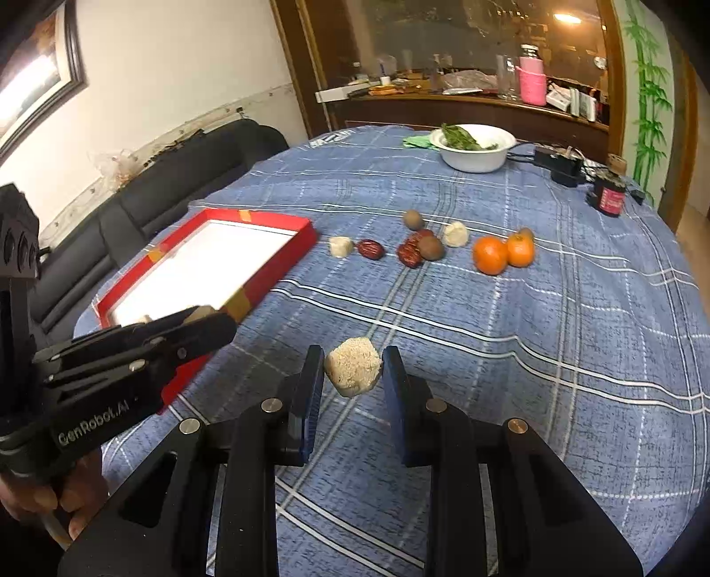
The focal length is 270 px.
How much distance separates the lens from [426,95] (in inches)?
27.32

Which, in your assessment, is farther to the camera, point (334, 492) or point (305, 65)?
point (305, 65)

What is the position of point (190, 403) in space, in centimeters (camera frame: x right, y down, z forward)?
(-13.4, 9.5, 18.5)

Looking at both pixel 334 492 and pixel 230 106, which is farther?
pixel 230 106

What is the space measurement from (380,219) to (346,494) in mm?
284

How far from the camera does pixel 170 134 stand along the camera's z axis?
1048 mm

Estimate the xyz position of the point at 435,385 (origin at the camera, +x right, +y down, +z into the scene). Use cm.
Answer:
(5.6, 6.3, 16.6)

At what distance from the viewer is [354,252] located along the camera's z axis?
289mm

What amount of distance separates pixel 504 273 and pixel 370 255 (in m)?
0.13

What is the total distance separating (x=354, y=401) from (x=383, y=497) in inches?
2.68

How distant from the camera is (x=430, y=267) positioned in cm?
24.9

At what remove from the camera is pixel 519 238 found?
21.6cm

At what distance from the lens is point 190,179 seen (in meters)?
1.07

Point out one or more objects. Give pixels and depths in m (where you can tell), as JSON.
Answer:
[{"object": "black sofa", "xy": [132, 213], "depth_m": 0.921}, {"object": "white bowl", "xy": [477, 161], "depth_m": 0.357}, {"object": "dark jar", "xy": [612, 199]}]

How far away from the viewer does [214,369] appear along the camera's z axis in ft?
0.68

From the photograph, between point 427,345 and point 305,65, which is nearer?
point 427,345

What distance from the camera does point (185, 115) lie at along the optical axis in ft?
3.45

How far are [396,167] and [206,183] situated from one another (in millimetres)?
1082
